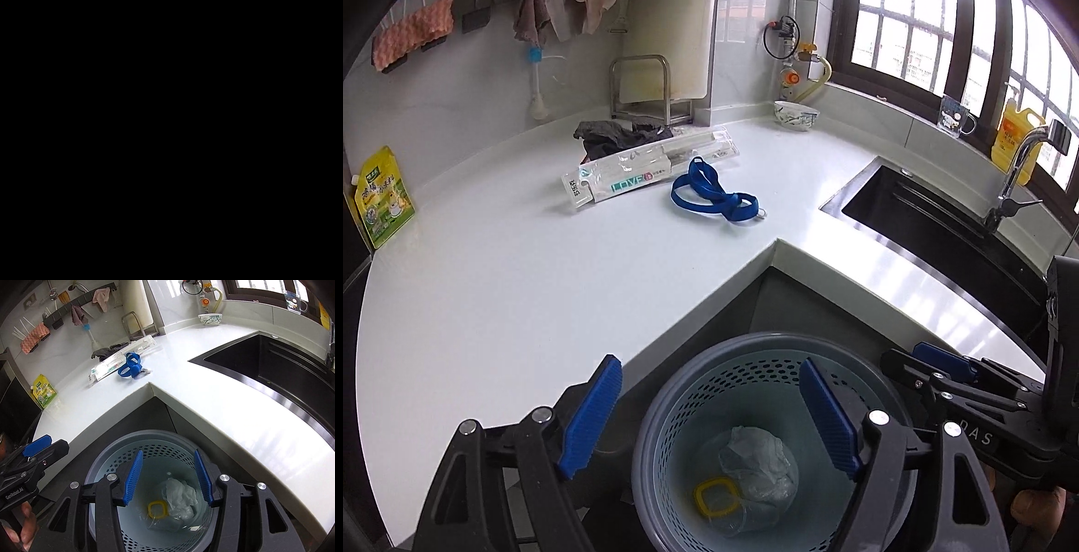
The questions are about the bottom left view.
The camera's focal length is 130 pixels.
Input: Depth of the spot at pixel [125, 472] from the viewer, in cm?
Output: 8.3
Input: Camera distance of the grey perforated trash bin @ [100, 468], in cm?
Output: 24.2
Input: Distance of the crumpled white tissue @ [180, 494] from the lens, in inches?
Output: 13.0
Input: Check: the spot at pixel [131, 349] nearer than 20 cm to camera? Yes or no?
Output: no
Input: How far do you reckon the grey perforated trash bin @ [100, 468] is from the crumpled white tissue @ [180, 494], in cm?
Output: 23.7
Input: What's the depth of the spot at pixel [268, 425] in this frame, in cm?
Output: 11.6
